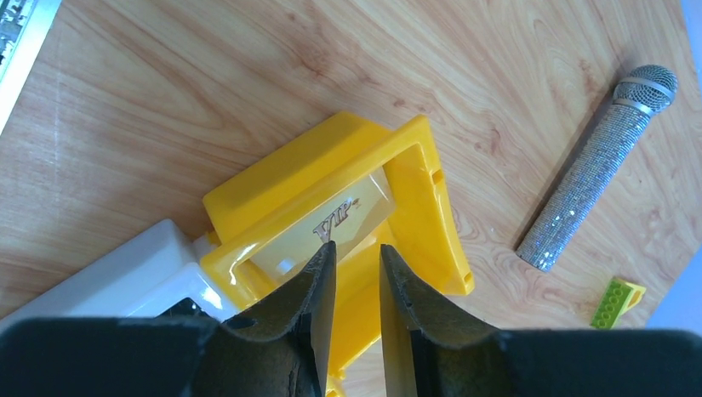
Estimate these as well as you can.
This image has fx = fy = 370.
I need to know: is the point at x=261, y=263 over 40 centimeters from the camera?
No.

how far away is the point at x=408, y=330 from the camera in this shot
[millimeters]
Roughly 63 millimeters.

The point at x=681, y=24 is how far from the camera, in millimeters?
Roughly 397 millimeters.

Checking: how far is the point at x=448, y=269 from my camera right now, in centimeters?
Roughly 25 centimeters.

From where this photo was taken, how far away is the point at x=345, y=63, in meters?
Roughly 0.23 meters.

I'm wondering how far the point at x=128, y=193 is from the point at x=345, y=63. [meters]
Roughly 0.14 meters.

